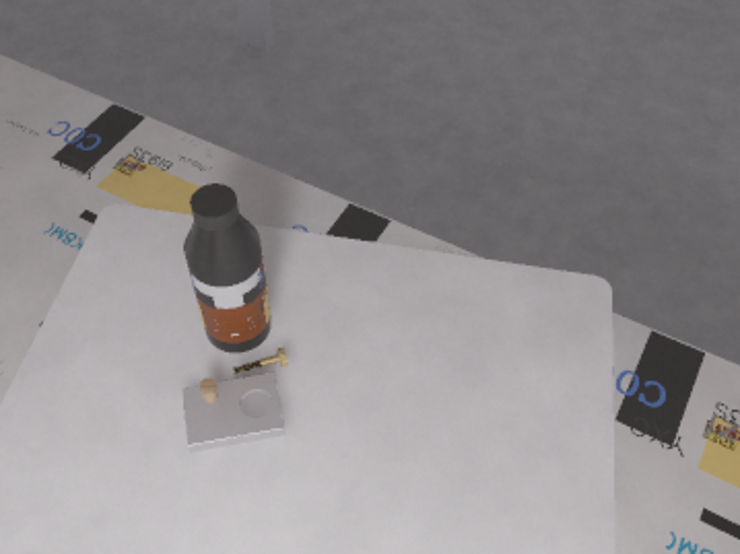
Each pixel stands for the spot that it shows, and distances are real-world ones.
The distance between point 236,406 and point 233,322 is 0.06 meters.
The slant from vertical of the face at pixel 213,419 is 90°.
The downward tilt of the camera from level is 52°.
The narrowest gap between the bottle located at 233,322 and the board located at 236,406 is 0.03 meters.
